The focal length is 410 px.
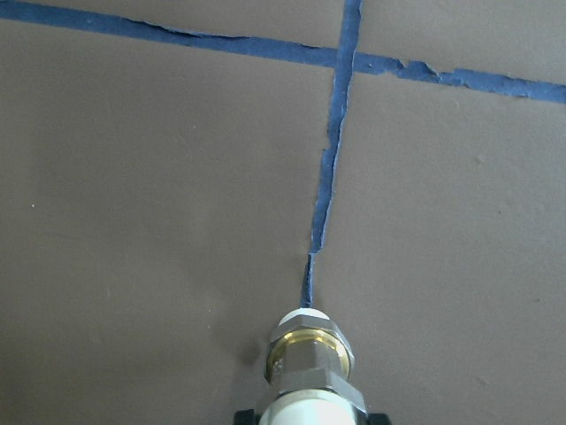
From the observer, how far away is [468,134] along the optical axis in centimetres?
22.3

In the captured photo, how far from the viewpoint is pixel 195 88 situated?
21.8cm

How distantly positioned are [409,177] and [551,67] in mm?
96

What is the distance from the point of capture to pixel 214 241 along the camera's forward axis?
0.741ft

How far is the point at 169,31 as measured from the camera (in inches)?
8.46

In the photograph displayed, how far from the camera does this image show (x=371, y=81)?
0.719 ft

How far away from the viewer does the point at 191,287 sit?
228 mm

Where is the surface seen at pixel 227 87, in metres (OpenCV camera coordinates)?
(-0.030, -0.068, 0.218)

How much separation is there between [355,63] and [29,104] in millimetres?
174

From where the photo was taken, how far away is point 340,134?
22.1 cm

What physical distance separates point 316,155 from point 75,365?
178 millimetres

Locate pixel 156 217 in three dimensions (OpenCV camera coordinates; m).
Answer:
(-0.069, 0.001, 0.224)

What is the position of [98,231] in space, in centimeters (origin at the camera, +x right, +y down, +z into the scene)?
(-10.1, 0.9, 22.4)

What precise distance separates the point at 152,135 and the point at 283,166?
0.072 m

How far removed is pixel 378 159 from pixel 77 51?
16.9cm

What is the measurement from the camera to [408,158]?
0.224m

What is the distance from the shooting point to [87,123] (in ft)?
0.717

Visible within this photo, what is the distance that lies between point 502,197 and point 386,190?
6.5 centimetres
